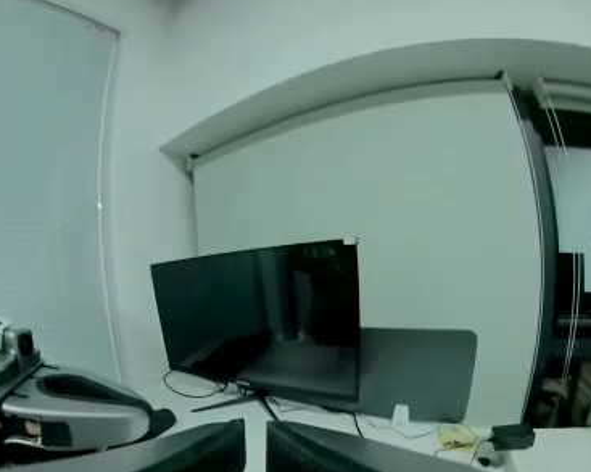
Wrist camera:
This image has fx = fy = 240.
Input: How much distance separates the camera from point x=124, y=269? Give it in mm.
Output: 839 millimeters
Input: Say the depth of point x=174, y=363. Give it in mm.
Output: 686 millimeters
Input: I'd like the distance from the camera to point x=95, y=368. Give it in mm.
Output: 633 millimeters
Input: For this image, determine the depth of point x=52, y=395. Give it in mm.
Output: 88 millimeters
